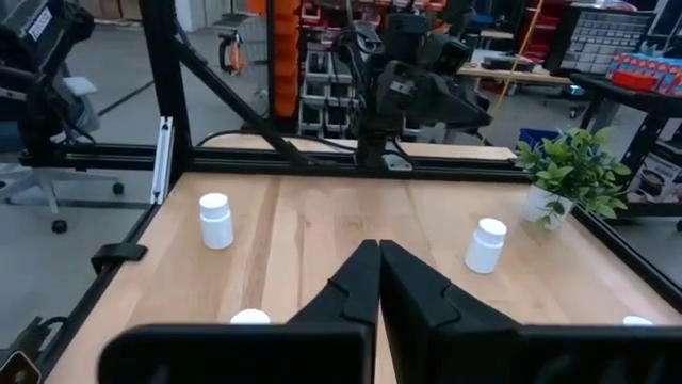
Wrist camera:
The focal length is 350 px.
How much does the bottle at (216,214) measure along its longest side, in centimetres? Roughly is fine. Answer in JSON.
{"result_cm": 8}
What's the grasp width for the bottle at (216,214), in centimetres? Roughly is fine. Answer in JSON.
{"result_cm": 4}
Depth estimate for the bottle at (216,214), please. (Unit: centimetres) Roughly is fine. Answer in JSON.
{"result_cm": 45}
